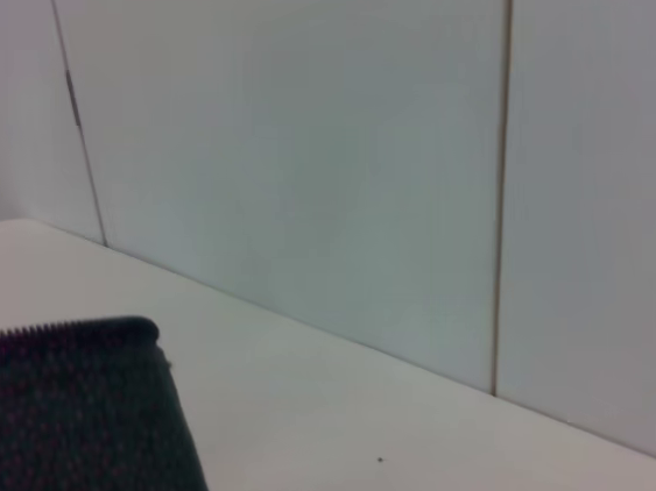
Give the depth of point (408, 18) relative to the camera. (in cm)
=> 33.0 cm
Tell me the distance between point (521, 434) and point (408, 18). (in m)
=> 0.210 m
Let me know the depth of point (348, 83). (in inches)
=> 14.6 in
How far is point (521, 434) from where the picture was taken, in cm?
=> 35.0 cm
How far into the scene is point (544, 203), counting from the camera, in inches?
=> 12.3 in
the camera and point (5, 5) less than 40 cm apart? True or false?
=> False
